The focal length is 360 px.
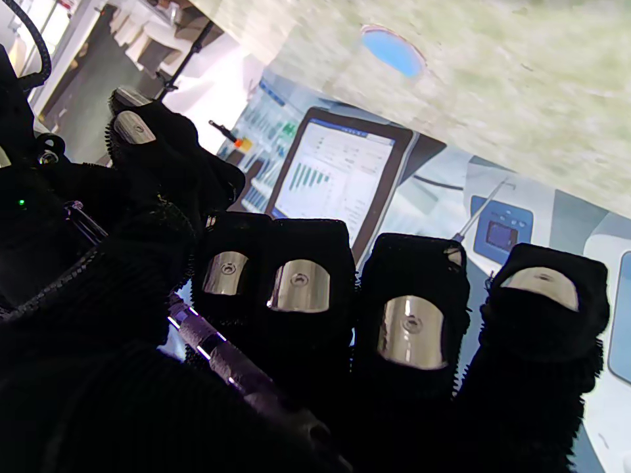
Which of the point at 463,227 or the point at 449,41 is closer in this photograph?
the point at 449,41

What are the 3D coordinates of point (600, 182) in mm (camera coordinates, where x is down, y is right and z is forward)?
(-63, 337, 430)

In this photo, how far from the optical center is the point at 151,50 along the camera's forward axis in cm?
164.3

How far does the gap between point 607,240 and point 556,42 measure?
0.395m

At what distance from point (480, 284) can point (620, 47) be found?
0.440 m

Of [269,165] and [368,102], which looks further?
[269,165]

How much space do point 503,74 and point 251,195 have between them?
2.717 feet

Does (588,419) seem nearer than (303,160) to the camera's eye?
Yes

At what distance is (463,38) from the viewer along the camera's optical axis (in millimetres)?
316

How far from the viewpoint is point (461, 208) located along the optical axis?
0.671 meters

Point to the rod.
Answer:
(217,351)

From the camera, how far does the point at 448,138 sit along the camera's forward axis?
2.024 feet

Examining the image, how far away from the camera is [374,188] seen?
31.69 inches

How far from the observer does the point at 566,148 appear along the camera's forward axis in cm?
40.2

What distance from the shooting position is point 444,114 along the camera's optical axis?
526 millimetres

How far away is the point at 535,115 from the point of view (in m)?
0.372

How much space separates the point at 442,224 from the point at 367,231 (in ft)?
0.512

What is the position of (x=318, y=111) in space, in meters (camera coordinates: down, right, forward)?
(-0.356, 0.008, 1.022)
